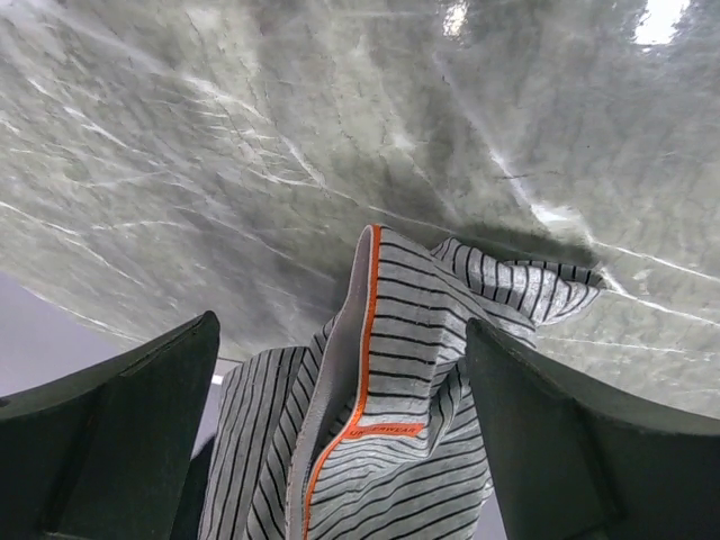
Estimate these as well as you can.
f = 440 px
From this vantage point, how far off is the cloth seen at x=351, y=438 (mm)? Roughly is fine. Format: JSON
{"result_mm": 147}
